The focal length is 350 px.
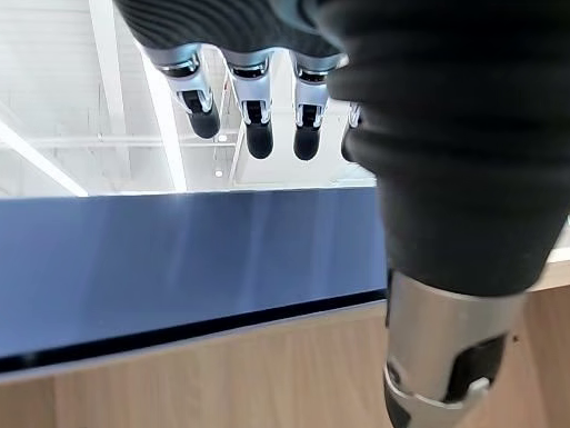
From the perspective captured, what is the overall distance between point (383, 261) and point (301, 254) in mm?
30

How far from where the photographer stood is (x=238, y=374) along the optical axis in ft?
1.211

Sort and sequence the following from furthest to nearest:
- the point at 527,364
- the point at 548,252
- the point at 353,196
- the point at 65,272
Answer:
the point at 527,364, the point at 353,196, the point at 65,272, the point at 548,252

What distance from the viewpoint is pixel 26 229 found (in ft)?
0.293

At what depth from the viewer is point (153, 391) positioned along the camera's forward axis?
0.343 metres

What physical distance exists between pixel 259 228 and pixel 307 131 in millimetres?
97

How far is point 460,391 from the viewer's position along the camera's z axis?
0.073 metres

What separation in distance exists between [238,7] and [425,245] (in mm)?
63

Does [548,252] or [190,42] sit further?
[190,42]

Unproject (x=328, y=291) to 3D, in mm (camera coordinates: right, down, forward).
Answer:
(14, 25, 112)

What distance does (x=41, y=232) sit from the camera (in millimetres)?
91

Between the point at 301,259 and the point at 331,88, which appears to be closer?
the point at 331,88

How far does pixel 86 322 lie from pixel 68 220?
0.030 metres

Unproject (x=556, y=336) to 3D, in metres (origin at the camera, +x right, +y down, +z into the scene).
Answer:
(0.335, 0.152, 0.428)

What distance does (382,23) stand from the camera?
0.054 metres

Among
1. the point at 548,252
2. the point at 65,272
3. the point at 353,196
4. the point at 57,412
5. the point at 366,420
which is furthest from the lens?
the point at 366,420

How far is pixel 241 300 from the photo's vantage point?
0.106 meters

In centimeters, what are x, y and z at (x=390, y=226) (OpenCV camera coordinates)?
(2.1, 0.2, 6.9)

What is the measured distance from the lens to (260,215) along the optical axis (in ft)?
0.350

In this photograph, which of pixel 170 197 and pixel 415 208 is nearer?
pixel 415 208

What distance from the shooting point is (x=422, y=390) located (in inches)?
2.98

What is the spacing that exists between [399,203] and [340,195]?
0.049m
